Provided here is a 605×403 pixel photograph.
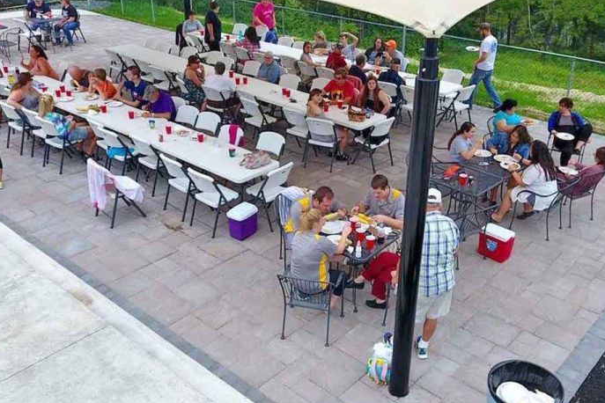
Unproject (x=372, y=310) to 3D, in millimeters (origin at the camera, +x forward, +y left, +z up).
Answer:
(5918, -721, -1096)

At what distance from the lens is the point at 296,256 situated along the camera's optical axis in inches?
205

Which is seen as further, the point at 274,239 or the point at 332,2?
the point at 274,239

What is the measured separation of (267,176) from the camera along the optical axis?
700 centimetres

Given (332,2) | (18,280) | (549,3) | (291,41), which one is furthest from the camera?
(549,3)

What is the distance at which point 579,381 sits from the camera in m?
5.09

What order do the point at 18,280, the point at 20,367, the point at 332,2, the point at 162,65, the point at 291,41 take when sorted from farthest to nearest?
the point at 291,41, the point at 162,65, the point at 18,280, the point at 20,367, the point at 332,2

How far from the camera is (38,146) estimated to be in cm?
957

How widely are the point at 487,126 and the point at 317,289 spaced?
6245 mm

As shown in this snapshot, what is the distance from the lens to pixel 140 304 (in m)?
6.02

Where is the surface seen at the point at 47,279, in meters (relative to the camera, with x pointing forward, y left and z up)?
(6.33, 2.71, -0.82)

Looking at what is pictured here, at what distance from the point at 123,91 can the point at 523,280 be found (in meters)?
6.83

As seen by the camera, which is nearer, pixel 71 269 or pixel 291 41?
pixel 71 269

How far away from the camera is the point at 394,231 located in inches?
224

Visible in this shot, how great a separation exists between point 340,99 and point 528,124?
9.33 ft

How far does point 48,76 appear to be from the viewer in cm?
1043

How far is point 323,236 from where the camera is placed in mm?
5501

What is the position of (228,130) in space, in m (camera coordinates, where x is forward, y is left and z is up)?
(7.65, 0.98, 0.95)

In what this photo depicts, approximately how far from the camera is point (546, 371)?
418cm

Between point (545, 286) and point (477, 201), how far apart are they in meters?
1.46

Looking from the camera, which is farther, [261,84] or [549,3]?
[549,3]

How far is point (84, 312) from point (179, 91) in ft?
19.6

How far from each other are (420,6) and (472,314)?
333 centimetres
